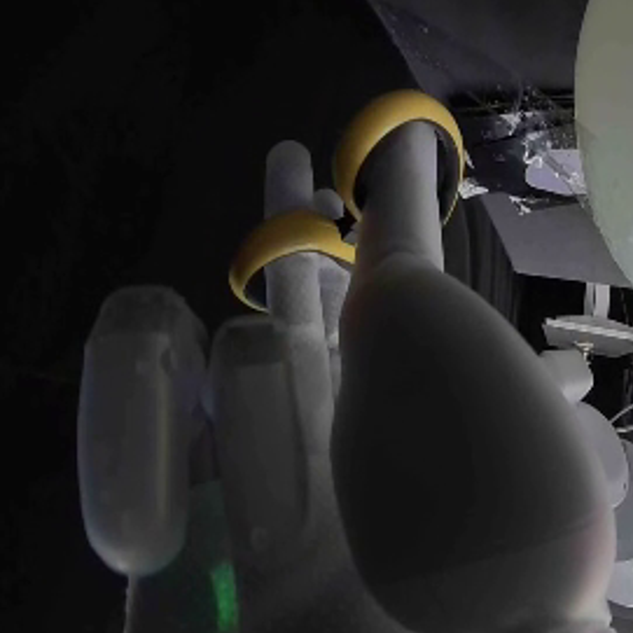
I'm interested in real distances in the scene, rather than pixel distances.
What distance is there between the spot at (559, 78) and the spot at (608, 400)?
approx. 2.586m
What depth does the camera see the spot at (442, 3) at?
approx. 0.153m
depth check: the spot at (559, 78) beyond the spot at (608, 400)? Reply YES or NO.
NO
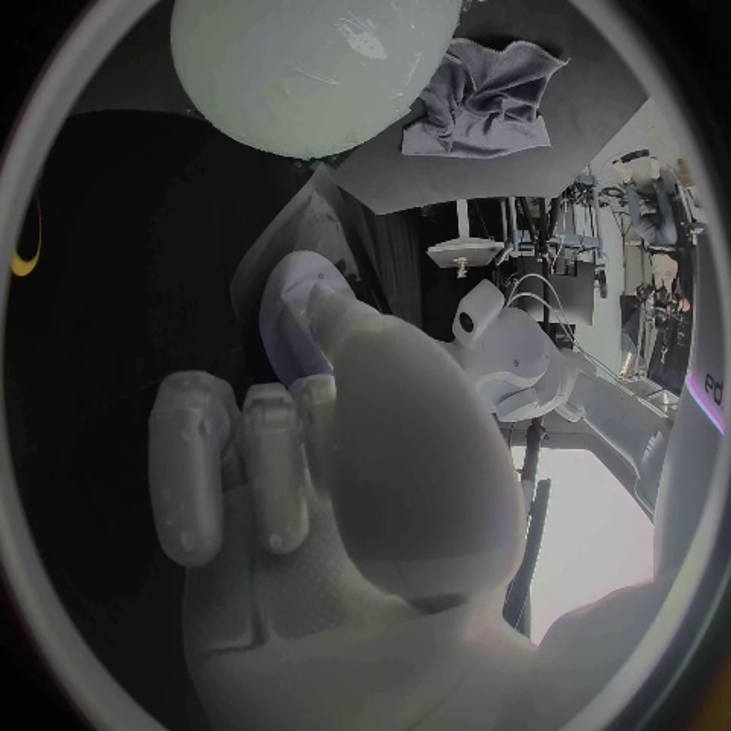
What distance is there between the spot at (218, 259) and the spot at (456, 181)?
approx. 0.668m
What depth does the camera see the spot at (410, 142) at?
approx. 0.277m
depth check: the spot at (372, 154) beyond the spot at (218, 259)? Reply YES or NO.
NO
